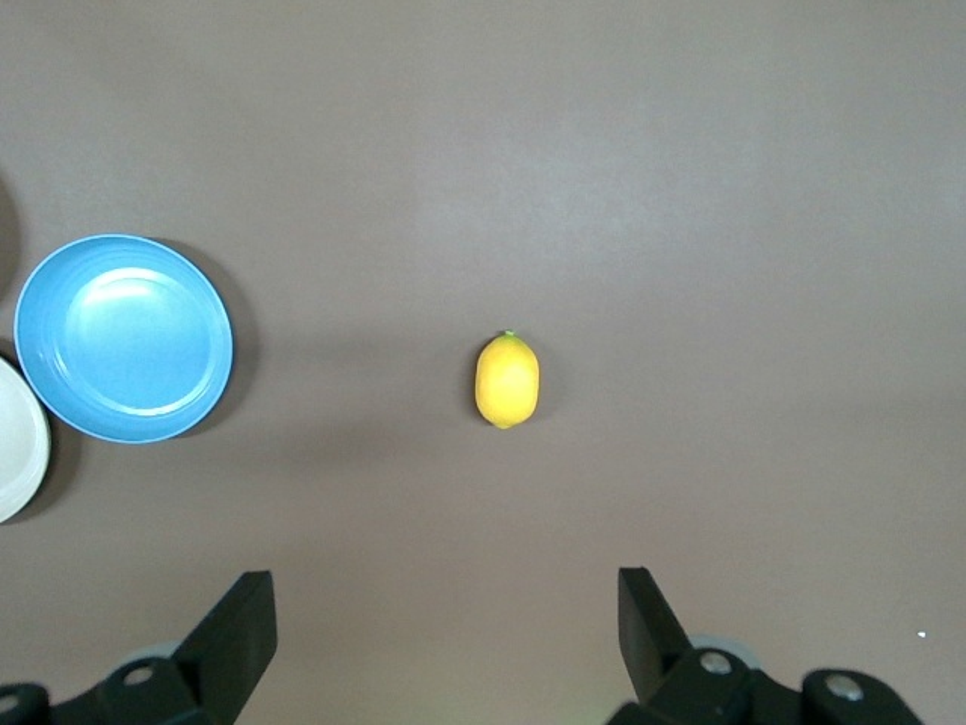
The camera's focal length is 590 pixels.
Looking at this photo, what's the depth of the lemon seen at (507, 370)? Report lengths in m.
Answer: Looks like 0.540m.
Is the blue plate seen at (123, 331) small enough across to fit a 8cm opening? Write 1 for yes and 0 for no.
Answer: 0
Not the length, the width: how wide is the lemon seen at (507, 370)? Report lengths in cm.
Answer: Roughly 5.8cm.
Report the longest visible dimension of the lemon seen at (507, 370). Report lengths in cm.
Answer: About 9.2cm.
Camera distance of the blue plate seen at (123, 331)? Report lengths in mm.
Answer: That's 556mm.
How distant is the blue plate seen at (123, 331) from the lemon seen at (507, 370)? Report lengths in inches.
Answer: roughly 14.6in
